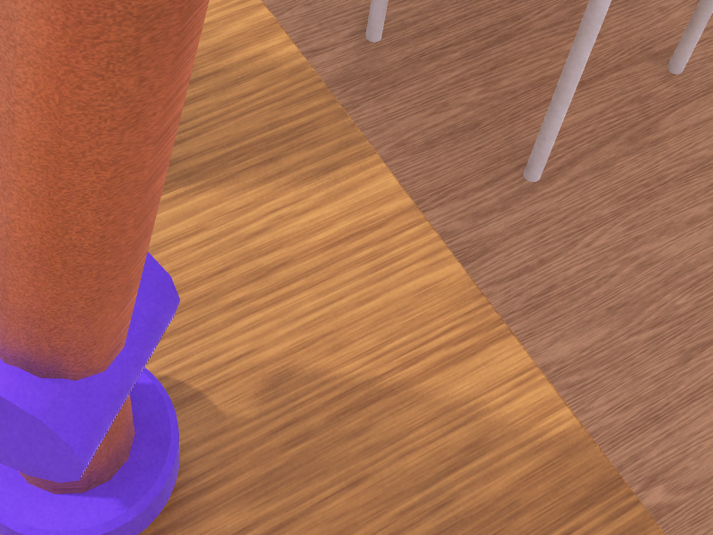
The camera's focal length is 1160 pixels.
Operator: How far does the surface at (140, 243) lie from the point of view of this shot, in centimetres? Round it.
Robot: Estimated at 41 cm.
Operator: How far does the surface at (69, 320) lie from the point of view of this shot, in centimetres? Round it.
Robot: Estimated at 43 cm.
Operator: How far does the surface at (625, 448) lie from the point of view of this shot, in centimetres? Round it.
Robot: Estimated at 165 cm.
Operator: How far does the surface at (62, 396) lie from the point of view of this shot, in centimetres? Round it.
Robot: Estimated at 48 cm.
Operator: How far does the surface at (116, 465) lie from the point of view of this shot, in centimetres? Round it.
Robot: Estimated at 59 cm.
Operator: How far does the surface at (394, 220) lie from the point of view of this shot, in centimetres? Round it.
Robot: Estimated at 74 cm.
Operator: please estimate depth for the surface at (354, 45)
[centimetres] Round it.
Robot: Roughly 201 cm.
